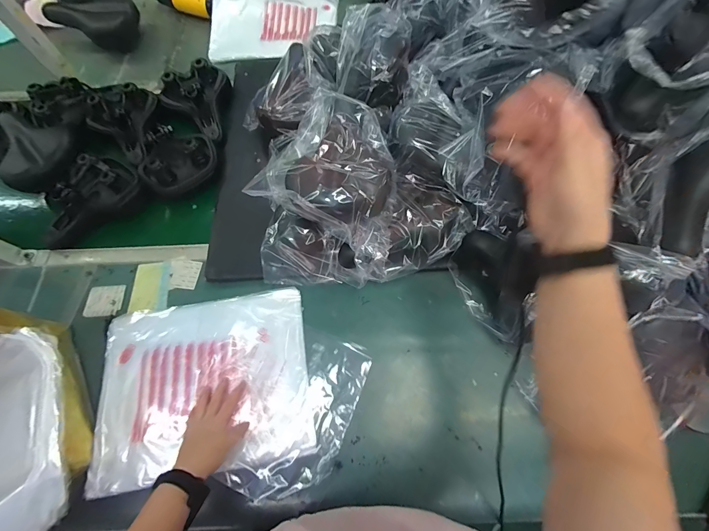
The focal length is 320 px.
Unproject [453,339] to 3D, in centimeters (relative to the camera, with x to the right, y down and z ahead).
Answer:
(19.9, 15.0, 63.9)

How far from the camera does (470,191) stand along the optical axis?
536 millimetres

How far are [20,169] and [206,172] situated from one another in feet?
1.37

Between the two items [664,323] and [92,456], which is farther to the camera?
[92,456]

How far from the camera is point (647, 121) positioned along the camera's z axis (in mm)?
513

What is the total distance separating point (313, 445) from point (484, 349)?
364 mm

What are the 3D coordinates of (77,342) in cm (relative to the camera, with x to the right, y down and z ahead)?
(-55.3, 15.4, 63.4)

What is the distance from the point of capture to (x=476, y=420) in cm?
57.9

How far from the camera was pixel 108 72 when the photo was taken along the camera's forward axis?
38.47 inches

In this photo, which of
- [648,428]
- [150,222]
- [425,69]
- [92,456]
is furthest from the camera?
[150,222]

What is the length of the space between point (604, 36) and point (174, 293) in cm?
90.5

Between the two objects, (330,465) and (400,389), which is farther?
(400,389)

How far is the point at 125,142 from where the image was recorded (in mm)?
808

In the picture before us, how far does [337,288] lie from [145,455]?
45.4cm

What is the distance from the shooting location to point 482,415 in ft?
1.90

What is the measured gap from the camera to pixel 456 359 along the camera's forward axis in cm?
62.9

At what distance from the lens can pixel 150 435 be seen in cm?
56.9

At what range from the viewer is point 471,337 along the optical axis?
0.63 meters

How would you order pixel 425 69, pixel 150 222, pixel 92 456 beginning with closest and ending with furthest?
pixel 92 456
pixel 425 69
pixel 150 222

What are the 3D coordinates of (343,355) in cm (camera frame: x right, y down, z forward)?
(-2.2, 18.0, 63.4)

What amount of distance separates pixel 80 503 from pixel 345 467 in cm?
43.0

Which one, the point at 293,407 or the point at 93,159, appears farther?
the point at 93,159

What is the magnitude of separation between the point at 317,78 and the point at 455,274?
55.2cm
